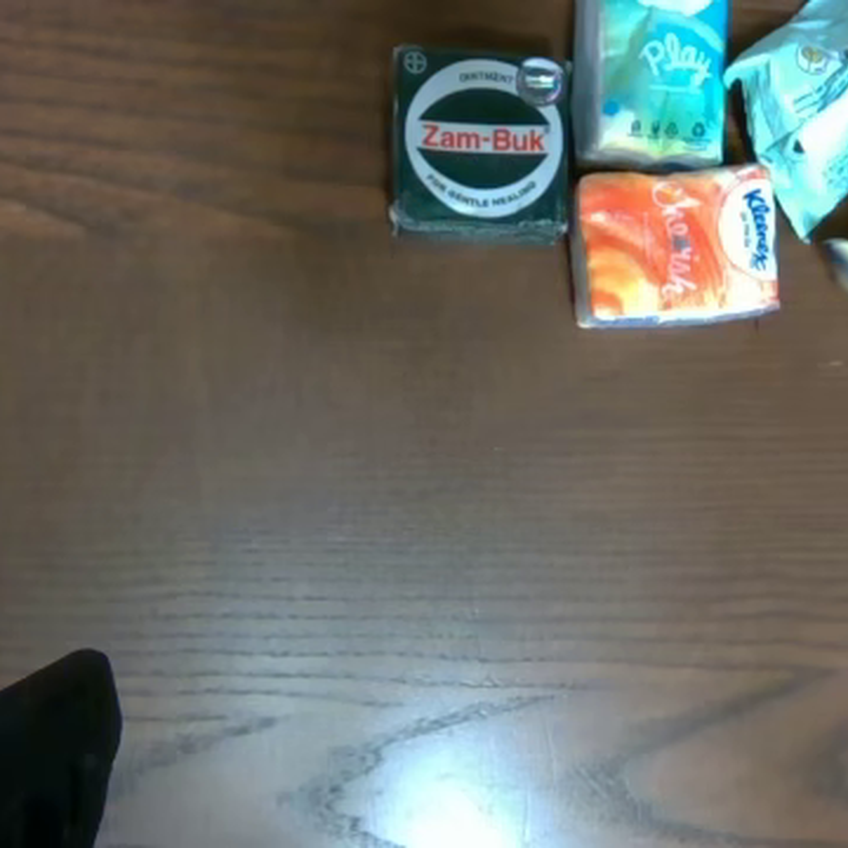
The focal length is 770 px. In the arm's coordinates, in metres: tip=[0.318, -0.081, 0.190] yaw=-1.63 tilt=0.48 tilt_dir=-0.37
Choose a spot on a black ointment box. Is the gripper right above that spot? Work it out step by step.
Black ointment box: pixel (481, 142)
Going straight down, the gripper lands at: (400, 512)
Gap right in the picture ≈ 0.026 m
Gap up in the picture ≈ 0.133 m
Picture right, in the arm's axes = (cos(yaw), sin(yaw)) = (cos(-1.63), sin(-1.63)) = (-0.059, -0.998)
Picture up, in the arm's axes = (-sin(yaw), cos(yaw)) = (0.998, -0.059)
Move = gap right × picture right + gap up × picture up = 0.026 × (-0.059, -0.998) + 0.133 × (0.998, -0.059) = (0.131, -0.034) m
Goal = tip + move = (0.318, -0.081) + (0.131, -0.034) = (0.449, -0.115) m
Distance to move = √(0.131² + (-0.034)²) = 0.135 m
Lined up (within 0.02 m)? 0.135 ≥ 0.02, so no
